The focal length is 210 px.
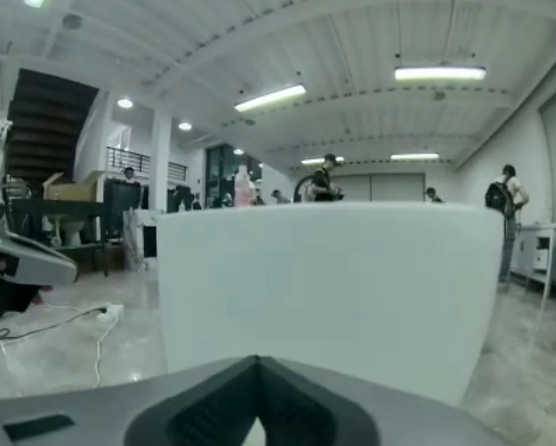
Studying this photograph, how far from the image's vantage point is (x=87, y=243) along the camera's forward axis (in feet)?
6.910

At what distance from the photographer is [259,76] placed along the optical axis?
303.2 cm

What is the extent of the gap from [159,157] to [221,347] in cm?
369.6

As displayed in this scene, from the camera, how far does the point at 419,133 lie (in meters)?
4.400

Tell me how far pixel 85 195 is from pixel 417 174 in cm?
704.6

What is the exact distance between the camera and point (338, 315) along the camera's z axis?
29.2 centimetres

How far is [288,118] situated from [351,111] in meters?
1.278

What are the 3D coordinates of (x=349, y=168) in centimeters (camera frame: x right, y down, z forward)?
(210.3, -162.3, 605.8)

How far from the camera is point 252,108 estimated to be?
13.005 ft

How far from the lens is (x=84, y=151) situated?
2.880m

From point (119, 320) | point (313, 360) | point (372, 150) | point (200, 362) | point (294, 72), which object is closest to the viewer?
point (313, 360)

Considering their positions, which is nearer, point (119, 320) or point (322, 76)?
point (119, 320)

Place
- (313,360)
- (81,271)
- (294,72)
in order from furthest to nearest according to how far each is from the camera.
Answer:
(294,72) → (81,271) → (313,360)

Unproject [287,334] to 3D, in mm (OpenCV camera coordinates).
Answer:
(18, 192, 331)

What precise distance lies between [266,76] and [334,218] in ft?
11.753

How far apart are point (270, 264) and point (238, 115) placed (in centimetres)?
456.3

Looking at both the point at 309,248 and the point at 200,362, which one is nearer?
the point at 309,248

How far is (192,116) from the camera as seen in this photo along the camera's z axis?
12.583 ft

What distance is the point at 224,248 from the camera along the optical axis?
413 mm

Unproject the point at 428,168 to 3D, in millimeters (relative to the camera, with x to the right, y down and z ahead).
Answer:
(4163, -1616, 5244)

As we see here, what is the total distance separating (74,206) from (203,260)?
2.370 metres

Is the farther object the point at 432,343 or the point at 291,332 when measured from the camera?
the point at 291,332

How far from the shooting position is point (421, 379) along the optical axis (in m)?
0.221
